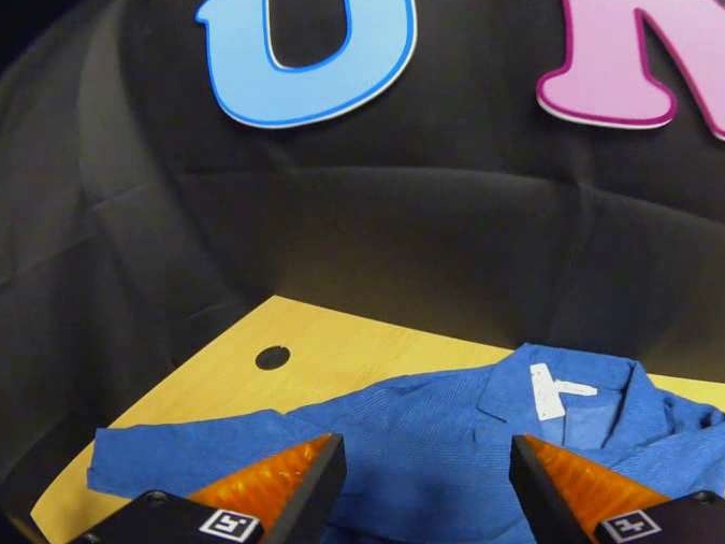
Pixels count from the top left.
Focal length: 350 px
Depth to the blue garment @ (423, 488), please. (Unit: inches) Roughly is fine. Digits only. 10
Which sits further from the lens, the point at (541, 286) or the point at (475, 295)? point at (475, 295)
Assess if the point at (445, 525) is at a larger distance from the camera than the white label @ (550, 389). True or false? false
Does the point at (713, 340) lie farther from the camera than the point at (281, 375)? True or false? false
